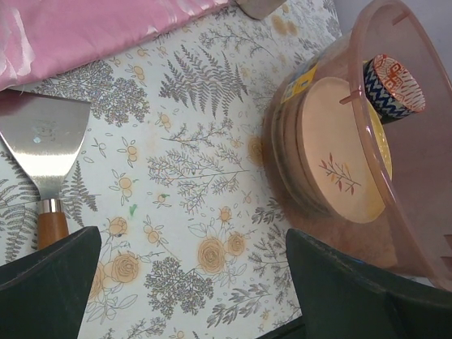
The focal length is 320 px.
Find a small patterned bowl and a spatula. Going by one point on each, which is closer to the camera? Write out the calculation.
Small patterned bowl: pixel (393, 91), depth ≈ 48.4 cm
Spatula: pixel (41, 129), depth ≈ 27.4 cm
Compare the depths: 27.4 < 48.4
Answer: spatula
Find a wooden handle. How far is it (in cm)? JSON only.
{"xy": [52, 226], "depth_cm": 24.8}
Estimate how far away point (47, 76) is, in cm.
27.6
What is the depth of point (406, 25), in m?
0.504
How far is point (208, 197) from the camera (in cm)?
37.6
